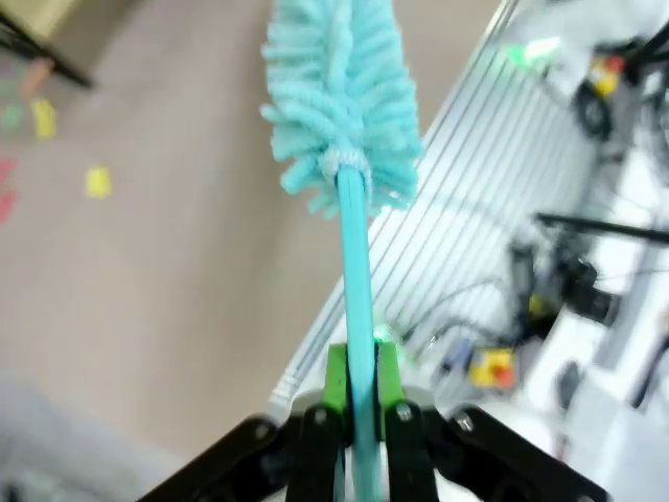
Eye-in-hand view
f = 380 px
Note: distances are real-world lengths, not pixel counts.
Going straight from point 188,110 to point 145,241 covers 15.9 cm.
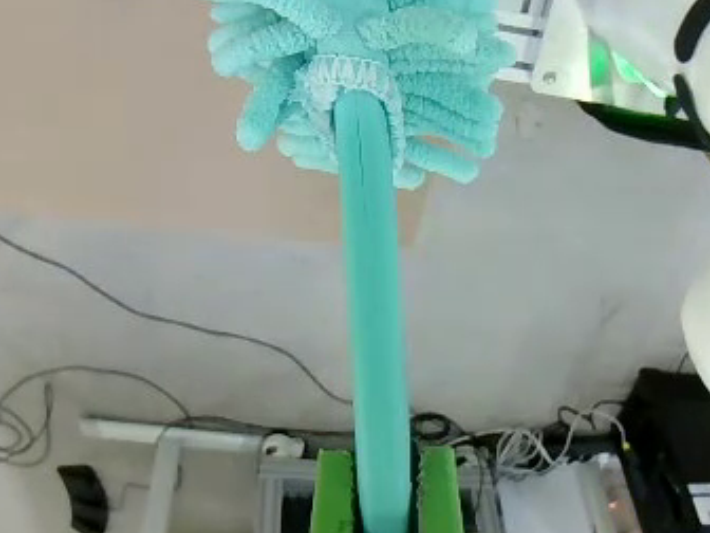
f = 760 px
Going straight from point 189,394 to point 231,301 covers 34.1 cm.
